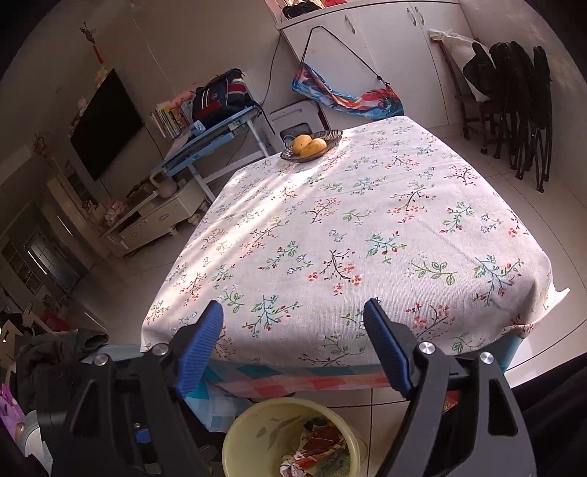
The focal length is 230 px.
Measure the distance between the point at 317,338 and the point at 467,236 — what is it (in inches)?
6.23

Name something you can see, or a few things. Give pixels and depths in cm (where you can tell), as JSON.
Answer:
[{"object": "bin", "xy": [250, 440]}, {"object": "floral cloth", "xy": [349, 228], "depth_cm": 24.3}, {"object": "blue desk", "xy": [213, 147], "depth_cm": 113.3}]

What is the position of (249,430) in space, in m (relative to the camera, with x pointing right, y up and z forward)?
(-0.076, -0.320, 0.291)

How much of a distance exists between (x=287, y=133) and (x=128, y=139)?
152.5 cm

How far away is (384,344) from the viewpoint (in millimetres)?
79

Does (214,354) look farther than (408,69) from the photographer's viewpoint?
No

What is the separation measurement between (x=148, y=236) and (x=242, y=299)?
2.088 metres

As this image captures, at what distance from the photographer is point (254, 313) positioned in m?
0.206

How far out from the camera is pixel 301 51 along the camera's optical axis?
2.956ft

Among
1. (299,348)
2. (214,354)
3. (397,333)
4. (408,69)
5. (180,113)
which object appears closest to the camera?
(397,333)

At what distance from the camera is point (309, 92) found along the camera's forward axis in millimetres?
1033

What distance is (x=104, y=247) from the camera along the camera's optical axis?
8.358 ft

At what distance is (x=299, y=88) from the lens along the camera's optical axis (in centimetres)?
102.4

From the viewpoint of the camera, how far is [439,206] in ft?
0.651

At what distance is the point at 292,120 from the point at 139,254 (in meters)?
1.985

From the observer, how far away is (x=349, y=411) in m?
0.419

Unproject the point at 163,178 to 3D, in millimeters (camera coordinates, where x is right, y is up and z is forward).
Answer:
(-1016, 531, 1501)

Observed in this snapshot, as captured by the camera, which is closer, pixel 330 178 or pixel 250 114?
pixel 330 178
